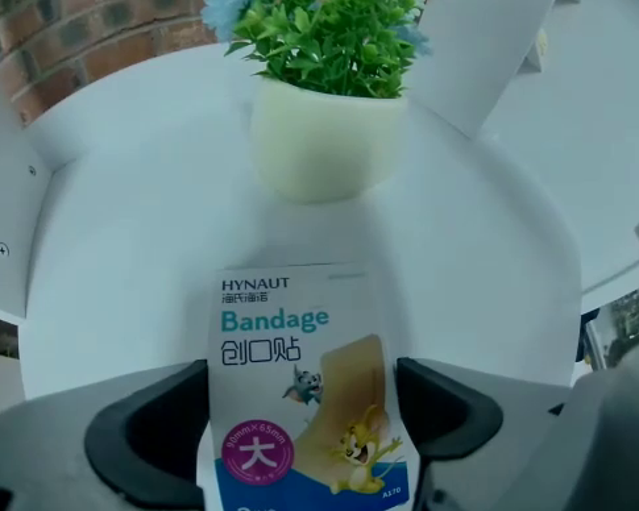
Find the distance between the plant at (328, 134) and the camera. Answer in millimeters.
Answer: It's 117 mm away.
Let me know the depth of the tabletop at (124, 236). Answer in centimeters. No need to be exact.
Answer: The tabletop at (124, 236) sits about 11 cm away.
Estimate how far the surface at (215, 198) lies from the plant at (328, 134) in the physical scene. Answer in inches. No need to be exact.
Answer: Estimated: 4 in.
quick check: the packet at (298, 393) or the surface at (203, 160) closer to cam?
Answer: That would be the packet at (298, 393).
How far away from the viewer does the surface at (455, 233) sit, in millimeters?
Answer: Its depth is about 177 mm.
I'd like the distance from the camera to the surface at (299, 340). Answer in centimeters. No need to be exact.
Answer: 9 cm or so.
